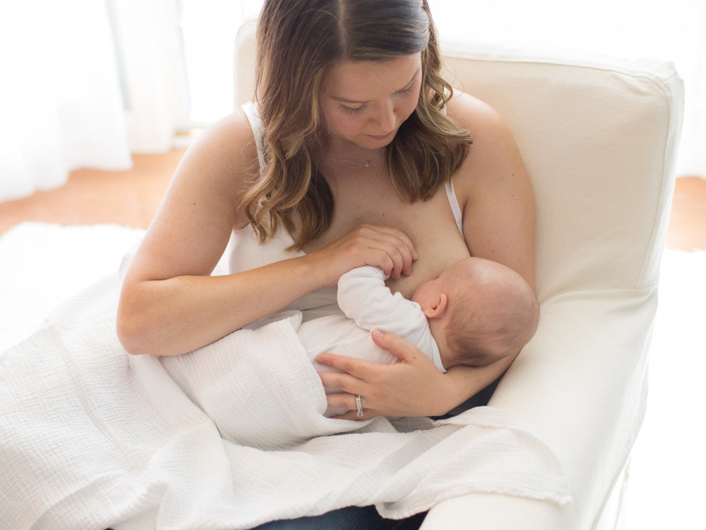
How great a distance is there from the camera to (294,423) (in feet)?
4.41

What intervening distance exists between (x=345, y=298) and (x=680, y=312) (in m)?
1.61

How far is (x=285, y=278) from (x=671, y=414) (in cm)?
132

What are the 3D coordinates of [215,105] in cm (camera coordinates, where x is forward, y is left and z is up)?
(392, 66, 77)

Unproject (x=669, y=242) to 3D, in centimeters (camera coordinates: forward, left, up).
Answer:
(299, -117, 8)

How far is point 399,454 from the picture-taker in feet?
4.32

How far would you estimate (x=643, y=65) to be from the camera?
56.6 inches

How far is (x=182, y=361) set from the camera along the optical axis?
1.42 meters

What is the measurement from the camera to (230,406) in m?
1.34

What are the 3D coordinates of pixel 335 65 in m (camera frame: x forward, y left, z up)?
(1.24, 0.03, 0.30)

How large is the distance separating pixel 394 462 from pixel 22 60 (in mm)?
2728

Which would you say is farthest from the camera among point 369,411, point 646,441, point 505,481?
point 646,441

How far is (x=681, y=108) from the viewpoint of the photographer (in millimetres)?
1420

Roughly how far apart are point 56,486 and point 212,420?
0.26 metres

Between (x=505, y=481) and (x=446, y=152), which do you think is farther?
(x=446, y=152)

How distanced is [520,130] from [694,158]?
7.33 ft

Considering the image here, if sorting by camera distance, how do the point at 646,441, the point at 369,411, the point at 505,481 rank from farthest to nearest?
the point at 646,441 > the point at 369,411 > the point at 505,481

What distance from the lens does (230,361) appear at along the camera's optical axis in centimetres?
137

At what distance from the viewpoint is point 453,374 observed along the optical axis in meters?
1.39

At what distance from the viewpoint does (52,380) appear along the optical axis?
133 cm

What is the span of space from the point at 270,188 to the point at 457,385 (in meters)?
0.47

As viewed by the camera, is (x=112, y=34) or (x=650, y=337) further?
(x=112, y=34)

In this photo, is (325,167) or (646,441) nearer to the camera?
(325,167)
